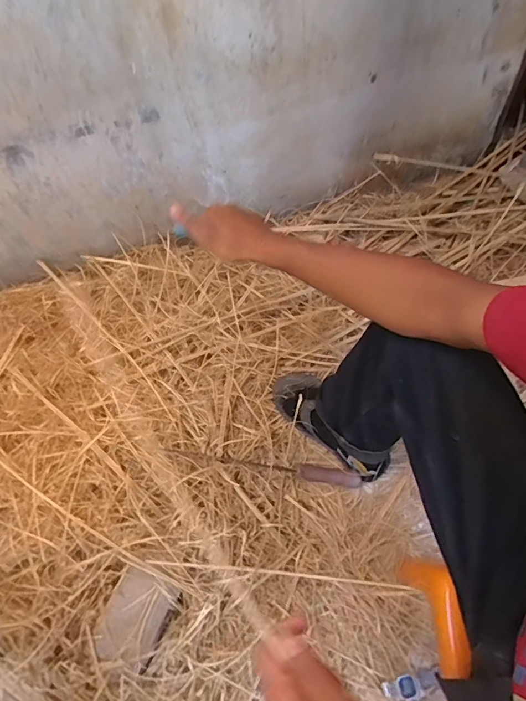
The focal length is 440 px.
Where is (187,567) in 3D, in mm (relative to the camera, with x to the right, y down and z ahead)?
(-129, 372, 751)

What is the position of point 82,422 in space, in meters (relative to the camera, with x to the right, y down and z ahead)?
(-0.347, 0.138, 0.843)

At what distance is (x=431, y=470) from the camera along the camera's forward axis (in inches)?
20.19

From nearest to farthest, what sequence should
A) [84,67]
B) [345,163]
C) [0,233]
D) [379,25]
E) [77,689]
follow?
[77,689] < [84,67] < [379,25] < [0,233] < [345,163]

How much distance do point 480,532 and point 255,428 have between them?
493 mm

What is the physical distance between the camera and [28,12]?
697 millimetres

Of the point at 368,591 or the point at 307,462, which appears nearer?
the point at 368,591

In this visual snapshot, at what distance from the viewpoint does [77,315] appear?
40.40 inches

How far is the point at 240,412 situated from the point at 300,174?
635mm

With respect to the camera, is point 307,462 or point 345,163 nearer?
point 307,462

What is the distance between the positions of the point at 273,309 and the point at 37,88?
615 millimetres

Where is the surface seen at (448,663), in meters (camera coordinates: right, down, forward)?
(0.253, 0.427, 0.597)

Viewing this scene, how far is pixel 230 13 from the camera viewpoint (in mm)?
788

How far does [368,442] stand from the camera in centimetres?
76.0

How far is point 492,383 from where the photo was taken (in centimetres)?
52.2

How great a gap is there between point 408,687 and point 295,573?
233 mm

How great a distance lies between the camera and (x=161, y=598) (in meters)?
0.76

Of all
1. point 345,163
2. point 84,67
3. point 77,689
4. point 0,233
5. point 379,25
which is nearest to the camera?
point 77,689

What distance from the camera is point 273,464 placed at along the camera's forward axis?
87.4 cm

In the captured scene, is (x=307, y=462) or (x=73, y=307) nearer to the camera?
(x=307, y=462)

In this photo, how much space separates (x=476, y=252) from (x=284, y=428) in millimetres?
621

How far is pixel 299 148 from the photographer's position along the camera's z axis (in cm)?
106.5

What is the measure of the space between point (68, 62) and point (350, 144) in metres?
0.65
